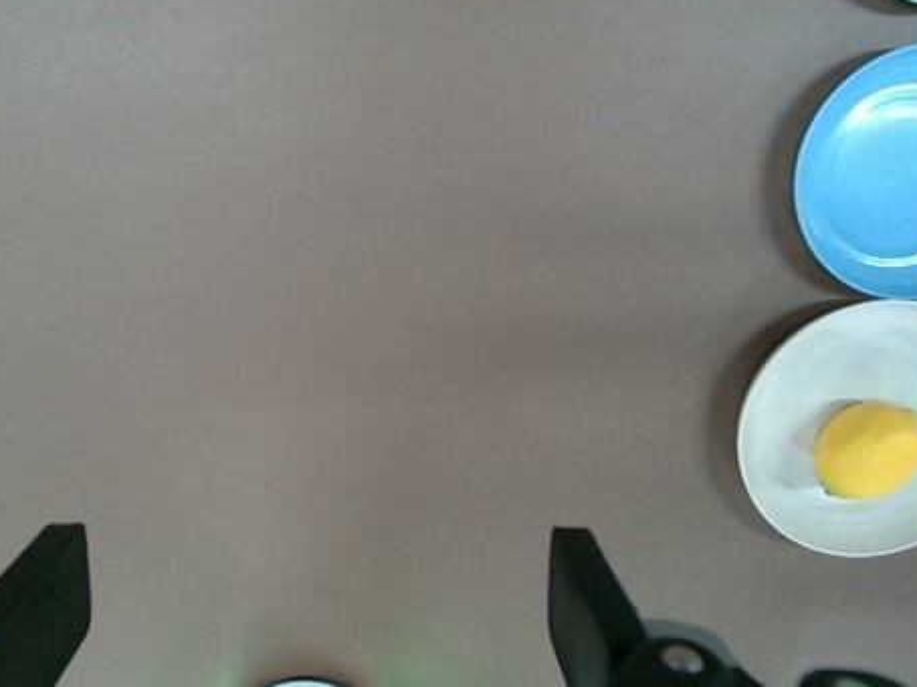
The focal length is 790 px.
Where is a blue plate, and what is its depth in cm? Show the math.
Position in the image: (901, 164)
Endpoints: (900, 49), (900, 298)
Apparent span = 298 − 49 = 249 px
True span ≈ 19.3 cm
Depth = focal length × true span / apparent span = 790 × 19.3 / 249 = 61.2 cm
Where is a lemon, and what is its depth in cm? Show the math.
Position in the image: (871, 447)
Endpoints: (869, 401), (869, 498)
Apparent span = 498 − 401 = 97 px
True span ≈ 7.6 cm
Depth = focal length × true span / apparent span = 790 × 7.6 / 97 = 61.9 cm
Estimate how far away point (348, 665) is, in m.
0.713
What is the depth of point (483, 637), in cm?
70.6
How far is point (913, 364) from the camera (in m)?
0.642
